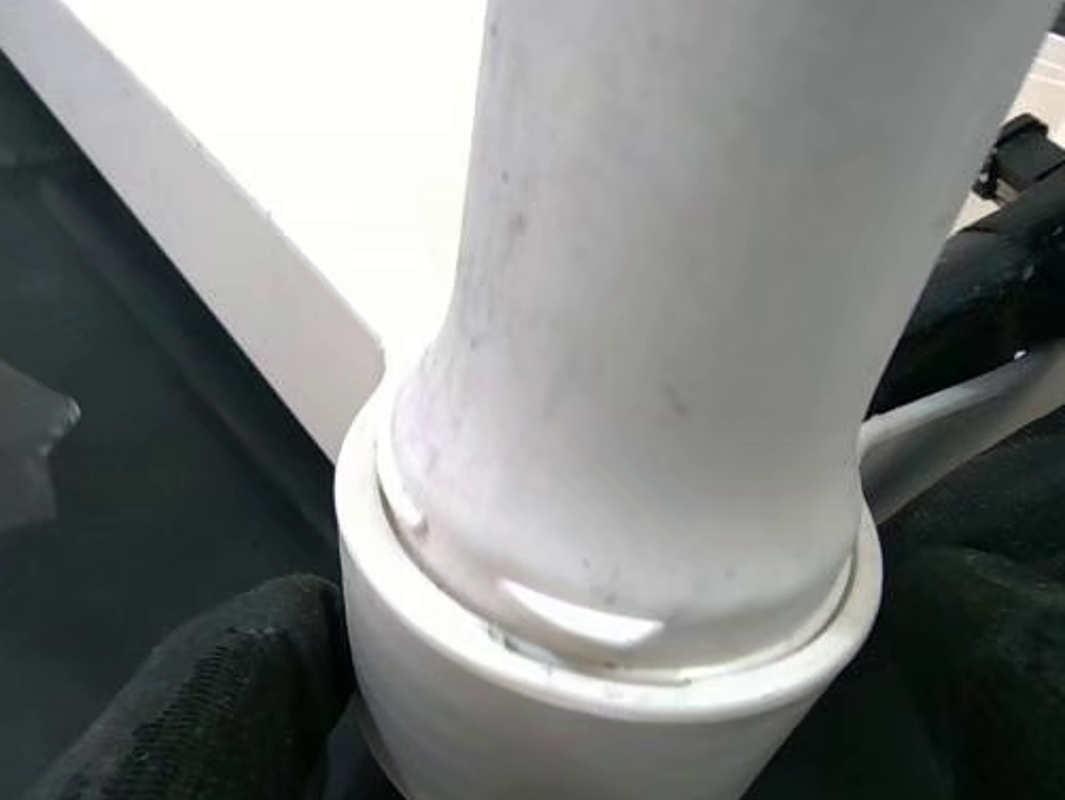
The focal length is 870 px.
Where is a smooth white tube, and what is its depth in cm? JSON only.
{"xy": [718, 189], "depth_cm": 5.2}
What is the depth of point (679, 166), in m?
0.052
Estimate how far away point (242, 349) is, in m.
0.165
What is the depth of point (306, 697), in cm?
7.8
